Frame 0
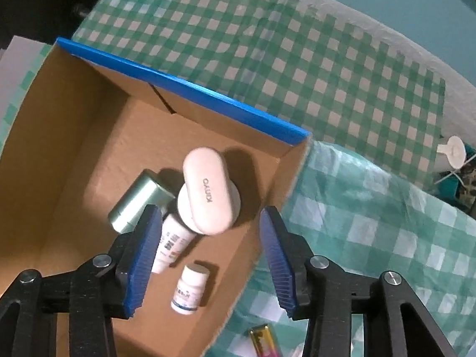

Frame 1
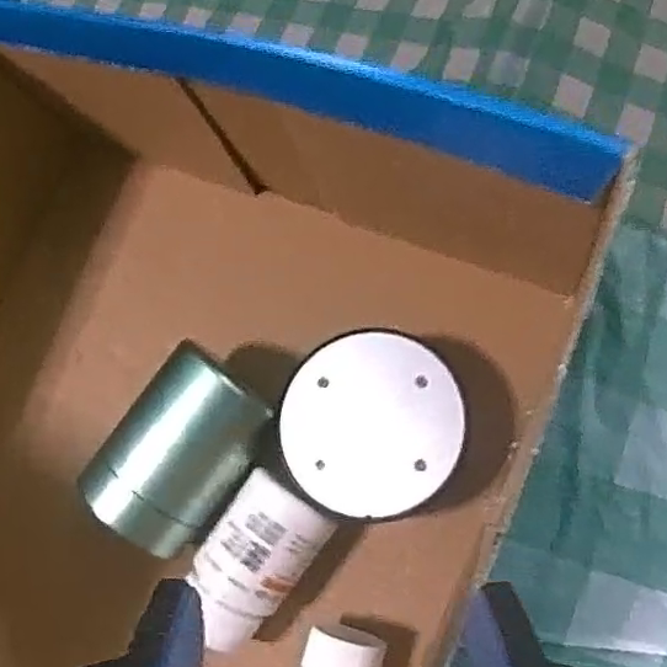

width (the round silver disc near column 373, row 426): 5.9 cm
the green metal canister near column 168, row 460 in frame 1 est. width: 4.3 cm
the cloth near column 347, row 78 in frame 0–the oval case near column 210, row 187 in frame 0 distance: 58.5 cm
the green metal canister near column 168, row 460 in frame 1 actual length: 6.2 cm
